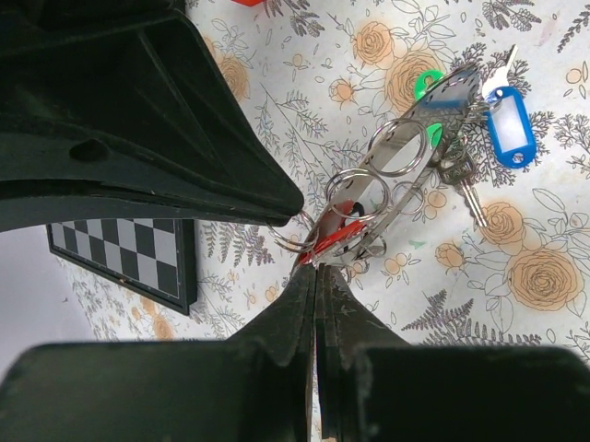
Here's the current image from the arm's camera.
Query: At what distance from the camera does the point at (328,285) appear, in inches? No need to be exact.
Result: It's roughly 5 in from the lens.
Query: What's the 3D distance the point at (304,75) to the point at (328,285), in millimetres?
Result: ~230 mm
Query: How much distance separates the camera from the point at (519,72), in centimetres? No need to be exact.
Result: 22 cm, roughly.
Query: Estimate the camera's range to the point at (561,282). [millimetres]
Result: Its depth is about 220 mm.
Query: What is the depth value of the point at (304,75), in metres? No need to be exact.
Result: Depth: 0.31 m.
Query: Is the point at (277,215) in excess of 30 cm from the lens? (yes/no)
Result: No
